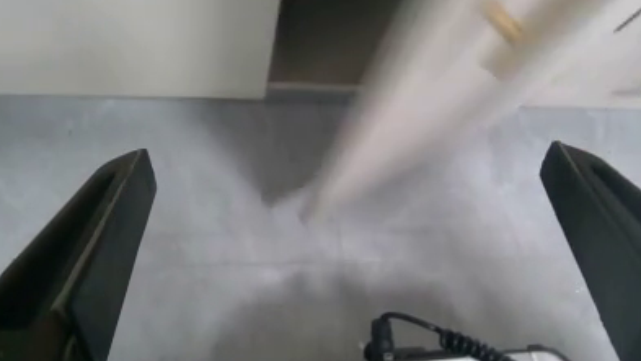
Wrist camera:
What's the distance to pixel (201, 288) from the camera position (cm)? Roughly 75.1 centimetres.
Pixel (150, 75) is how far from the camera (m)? Roughly 0.636 metres.
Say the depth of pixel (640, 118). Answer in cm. Roughly 99.7 centimetres.
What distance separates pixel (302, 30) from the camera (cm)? Roughly 74.9 centimetres.
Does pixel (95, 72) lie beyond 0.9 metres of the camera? No.
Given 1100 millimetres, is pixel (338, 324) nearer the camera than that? Yes.
